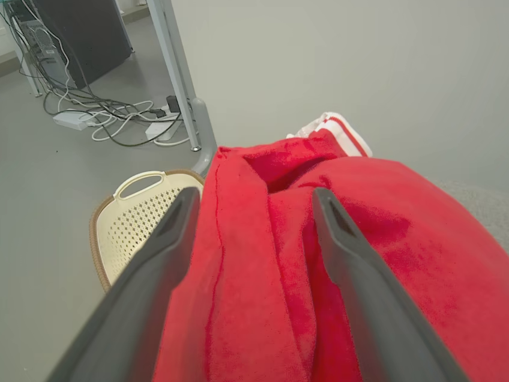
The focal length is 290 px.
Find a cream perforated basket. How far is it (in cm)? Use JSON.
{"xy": [132, 220], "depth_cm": 63.1}
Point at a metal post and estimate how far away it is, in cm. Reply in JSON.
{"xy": [179, 57], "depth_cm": 69.4}
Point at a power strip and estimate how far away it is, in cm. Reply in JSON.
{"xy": [72, 119], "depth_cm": 133.7}
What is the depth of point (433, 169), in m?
0.546
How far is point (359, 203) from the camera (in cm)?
12.1
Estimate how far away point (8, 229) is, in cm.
87.2
